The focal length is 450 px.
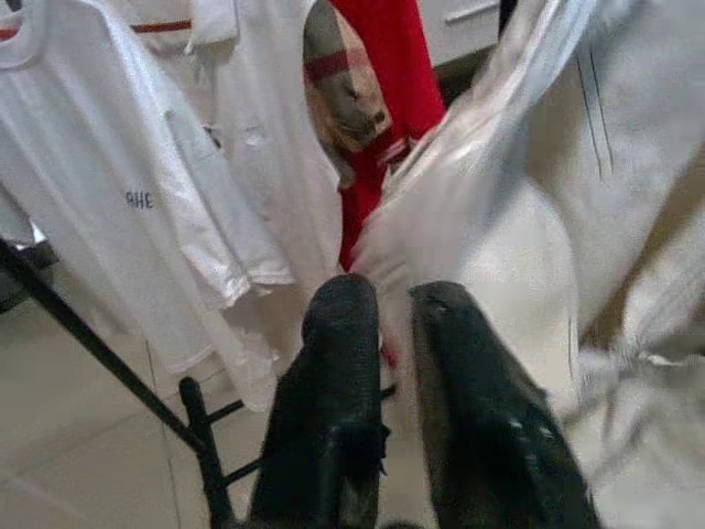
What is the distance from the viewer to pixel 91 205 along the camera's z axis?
18.59 inches

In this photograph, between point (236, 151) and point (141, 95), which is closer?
point (141, 95)

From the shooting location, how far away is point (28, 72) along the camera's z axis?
1.249ft

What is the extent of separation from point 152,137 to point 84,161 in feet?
0.381

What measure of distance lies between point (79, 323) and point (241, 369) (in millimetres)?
228

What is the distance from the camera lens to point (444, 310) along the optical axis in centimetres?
7.9

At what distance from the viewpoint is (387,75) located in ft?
1.354

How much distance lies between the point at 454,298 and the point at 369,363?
23 mm

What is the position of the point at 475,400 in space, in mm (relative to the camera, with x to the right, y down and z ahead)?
(17, 19, 62)

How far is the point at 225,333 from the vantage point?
1.853ft

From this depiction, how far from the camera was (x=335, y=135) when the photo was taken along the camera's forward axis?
1.482 feet

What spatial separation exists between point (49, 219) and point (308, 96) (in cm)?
34.2

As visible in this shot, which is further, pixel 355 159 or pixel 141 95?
pixel 355 159

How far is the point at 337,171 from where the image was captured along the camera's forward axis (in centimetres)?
49.5

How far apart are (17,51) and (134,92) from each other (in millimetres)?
114

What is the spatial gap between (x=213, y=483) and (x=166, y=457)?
0.477ft

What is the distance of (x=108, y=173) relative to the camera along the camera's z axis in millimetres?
438

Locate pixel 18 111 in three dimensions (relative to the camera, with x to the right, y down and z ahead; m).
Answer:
(-0.317, -0.144, 0.414)

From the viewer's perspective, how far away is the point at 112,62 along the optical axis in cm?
34.4

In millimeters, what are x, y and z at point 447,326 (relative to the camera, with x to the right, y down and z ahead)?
(15, 10, 75)
